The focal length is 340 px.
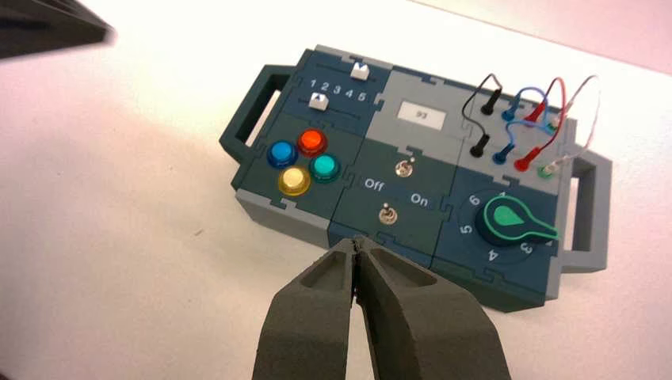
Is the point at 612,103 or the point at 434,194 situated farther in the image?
the point at 612,103

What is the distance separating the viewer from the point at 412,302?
0.080 meters

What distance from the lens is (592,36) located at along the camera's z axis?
1.623 feet

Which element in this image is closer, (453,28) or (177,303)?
(177,303)

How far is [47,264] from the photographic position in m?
0.406

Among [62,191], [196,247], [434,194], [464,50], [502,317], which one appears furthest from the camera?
[464,50]

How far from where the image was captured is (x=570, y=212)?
0.374 meters

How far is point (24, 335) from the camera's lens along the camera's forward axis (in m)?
0.374

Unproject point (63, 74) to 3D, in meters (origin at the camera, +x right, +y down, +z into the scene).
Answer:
(-0.429, -0.180, 0.529)

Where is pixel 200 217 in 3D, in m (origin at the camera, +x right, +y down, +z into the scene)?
(-0.168, 0.037, 0.424)

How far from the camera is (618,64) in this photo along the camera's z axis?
504 millimetres

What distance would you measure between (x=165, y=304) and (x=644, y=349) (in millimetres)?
519

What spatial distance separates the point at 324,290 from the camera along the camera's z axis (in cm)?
8.6

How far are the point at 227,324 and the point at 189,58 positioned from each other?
1.344ft

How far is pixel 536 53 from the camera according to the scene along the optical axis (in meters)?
0.517

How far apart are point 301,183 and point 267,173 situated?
0.133 feet

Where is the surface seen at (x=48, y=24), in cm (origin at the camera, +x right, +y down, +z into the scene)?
(-17.1, -9.8, 20.0)

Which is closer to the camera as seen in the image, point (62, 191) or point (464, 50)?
point (62, 191)

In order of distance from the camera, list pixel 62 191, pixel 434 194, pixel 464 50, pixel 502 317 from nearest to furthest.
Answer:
pixel 434 194
pixel 502 317
pixel 62 191
pixel 464 50

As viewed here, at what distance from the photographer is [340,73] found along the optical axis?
15.79 inches

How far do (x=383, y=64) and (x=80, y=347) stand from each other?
471 millimetres

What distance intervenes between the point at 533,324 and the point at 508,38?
16.75 inches

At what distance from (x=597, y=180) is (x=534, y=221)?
9.8cm
